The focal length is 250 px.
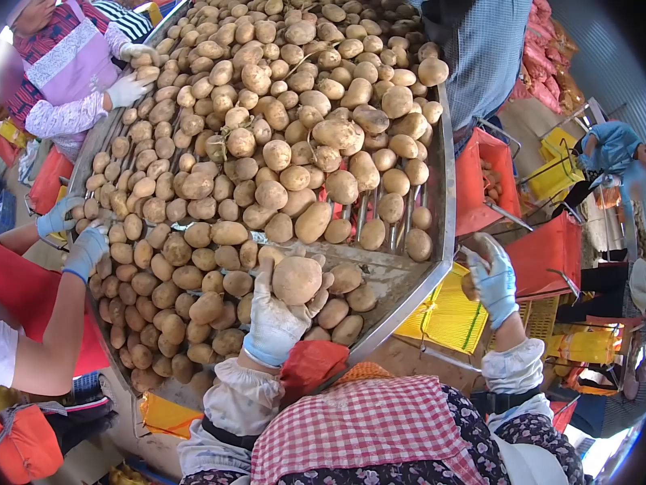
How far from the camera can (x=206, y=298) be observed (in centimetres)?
38.1

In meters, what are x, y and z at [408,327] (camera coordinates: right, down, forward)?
(0.261, 0.253, 0.684)

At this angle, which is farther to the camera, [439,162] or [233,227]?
[439,162]

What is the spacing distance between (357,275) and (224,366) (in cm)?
26.7

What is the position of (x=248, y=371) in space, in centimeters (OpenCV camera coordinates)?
(-9.3, 16.6, 27.8)

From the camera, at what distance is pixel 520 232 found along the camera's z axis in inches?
53.41

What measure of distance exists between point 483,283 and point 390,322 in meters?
0.174

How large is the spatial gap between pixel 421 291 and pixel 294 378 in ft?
0.890

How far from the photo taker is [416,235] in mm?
454

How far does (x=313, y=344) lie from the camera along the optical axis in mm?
375

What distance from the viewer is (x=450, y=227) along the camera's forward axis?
44.5 cm

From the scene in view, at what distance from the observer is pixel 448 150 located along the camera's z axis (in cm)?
47.0

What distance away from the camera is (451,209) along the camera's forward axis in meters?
0.450

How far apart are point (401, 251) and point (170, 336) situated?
0.483 meters

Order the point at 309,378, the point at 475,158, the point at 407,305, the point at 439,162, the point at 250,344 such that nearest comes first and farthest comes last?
the point at 250,344, the point at 309,378, the point at 407,305, the point at 439,162, the point at 475,158

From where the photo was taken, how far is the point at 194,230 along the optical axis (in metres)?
0.425

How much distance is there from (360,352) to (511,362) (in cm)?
26.2

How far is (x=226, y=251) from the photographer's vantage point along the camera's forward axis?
42.7cm

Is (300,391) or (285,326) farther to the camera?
(300,391)

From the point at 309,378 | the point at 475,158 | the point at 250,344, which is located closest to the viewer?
the point at 250,344

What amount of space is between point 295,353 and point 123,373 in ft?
1.452

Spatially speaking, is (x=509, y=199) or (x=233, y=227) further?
(x=509, y=199)

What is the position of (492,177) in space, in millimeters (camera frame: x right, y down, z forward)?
(675, -260, 793)
